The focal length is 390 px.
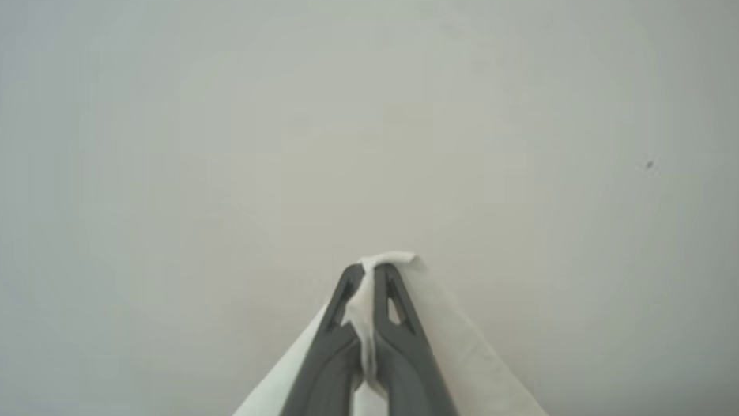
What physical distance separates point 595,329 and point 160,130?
0.527 metres

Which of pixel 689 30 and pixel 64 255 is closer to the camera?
pixel 689 30

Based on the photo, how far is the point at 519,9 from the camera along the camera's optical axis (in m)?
0.351

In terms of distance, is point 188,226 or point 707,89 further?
point 188,226

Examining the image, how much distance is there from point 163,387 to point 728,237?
0.723m

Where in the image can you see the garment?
[477, 393]

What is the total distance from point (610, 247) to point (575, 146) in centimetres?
11.5

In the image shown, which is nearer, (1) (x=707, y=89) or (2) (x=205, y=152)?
(1) (x=707, y=89)

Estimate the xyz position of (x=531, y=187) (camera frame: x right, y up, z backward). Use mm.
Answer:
(162, 20, -388)

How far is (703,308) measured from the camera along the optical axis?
0.393m

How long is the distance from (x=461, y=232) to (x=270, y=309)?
0.249 meters

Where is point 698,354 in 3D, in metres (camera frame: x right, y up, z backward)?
(0.382, -0.167, -0.408)

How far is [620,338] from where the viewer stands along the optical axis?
417 mm

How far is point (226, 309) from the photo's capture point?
1.583 ft

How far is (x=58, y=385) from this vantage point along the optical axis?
570 mm

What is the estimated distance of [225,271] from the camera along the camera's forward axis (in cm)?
46.7

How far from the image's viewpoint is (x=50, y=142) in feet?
1.510

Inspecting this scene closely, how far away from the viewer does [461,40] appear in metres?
0.363
